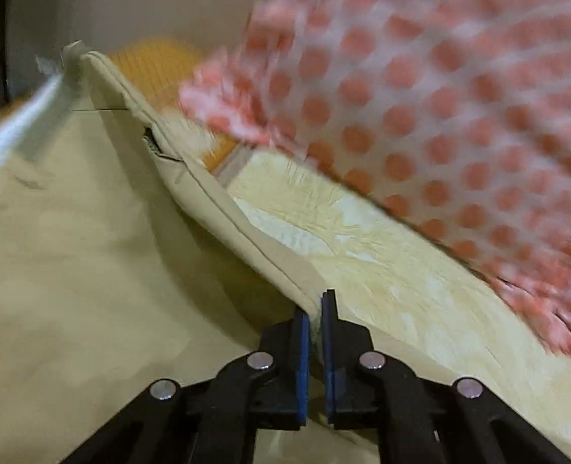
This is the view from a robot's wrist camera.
Q: Does point <344, 331> fall at a range of less than 0.05 m from the camera?
a: No b: Yes
A: a: No
Q: Depth estimate for point <198, 27>, please.
a: 1.190 m b: 0.811 m c: 0.553 m d: 0.377 m
A: d: 0.377 m
Q: How far from point <408, 183> is point <198, 27>?
a: 0.371 m b: 0.196 m
A: a: 0.371 m
Q: Work out how far point <302, 26> is from the camera's viewpoint.
a: 0.373 m b: 0.243 m
A: b: 0.243 m
Q: Based on this photo, what's the distance between point <302, 26> and point <471, 248>?
a: 0.195 m b: 0.274 m
A: b: 0.274 m
